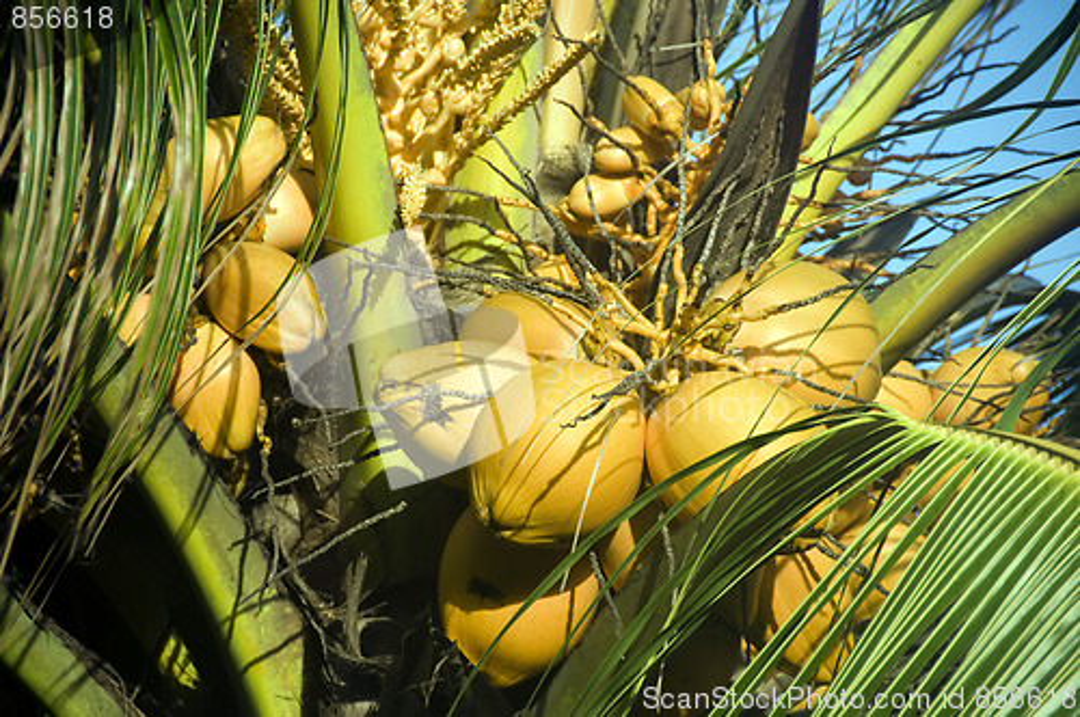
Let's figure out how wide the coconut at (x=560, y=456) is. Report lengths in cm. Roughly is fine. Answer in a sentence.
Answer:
The coconut at (x=560, y=456) has a width of 17 centimetres.
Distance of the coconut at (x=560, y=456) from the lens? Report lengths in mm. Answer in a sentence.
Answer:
From where the picture was taken, the coconut at (x=560, y=456) is about 1558 millimetres away.
